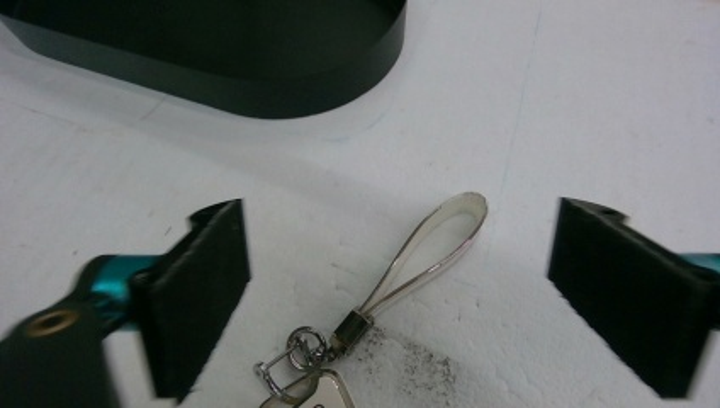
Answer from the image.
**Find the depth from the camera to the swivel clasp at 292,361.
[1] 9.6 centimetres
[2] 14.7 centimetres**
[2] 14.7 centimetres

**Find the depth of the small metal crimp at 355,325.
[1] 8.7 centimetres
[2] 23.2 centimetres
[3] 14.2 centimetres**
[3] 14.2 centimetres

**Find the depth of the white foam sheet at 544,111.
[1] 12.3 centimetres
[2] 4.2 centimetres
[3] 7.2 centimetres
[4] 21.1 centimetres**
[4] 21.1 centimetres

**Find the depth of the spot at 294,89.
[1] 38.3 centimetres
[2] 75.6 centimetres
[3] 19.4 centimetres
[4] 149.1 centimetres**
[3] 19.4 centimetres

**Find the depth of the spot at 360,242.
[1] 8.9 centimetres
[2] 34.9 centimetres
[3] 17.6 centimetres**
[3] 17.6 centimetres

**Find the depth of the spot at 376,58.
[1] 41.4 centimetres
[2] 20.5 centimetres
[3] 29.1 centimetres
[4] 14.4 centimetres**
[2] 20.5 centimetres

